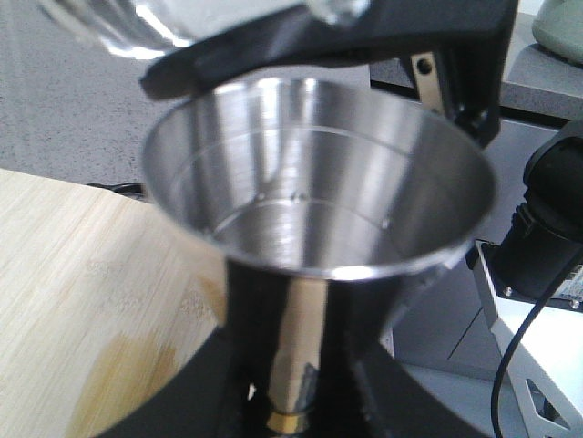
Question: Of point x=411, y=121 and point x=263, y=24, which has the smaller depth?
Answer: point x=263, y=24

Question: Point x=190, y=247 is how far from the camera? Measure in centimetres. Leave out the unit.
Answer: 6.1

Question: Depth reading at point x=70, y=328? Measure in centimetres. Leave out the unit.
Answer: 23.1

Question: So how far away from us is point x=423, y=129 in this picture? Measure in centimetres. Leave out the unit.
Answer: 9.8

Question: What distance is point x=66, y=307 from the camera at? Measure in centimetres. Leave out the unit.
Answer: 24.1

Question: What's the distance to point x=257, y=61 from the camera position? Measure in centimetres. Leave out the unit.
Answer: 7.5

